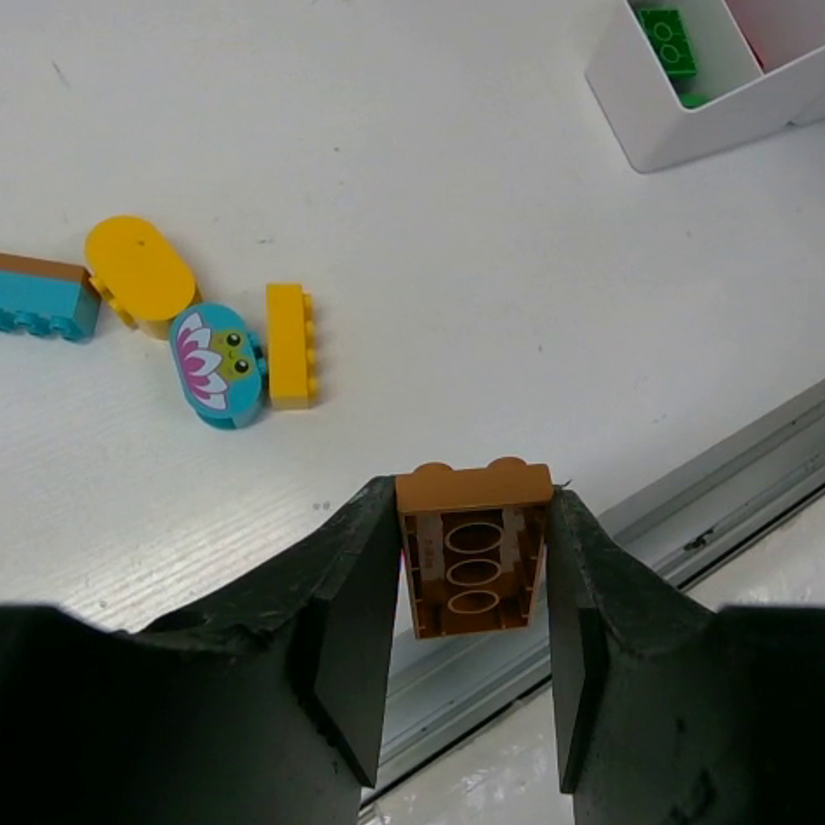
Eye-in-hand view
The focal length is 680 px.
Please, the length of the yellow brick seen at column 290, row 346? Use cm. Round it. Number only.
7

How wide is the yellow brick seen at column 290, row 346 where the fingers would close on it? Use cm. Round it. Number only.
2

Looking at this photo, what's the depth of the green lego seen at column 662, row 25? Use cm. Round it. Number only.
44

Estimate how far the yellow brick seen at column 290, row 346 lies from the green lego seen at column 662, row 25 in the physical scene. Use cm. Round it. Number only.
32

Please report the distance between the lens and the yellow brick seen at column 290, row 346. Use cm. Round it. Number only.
36

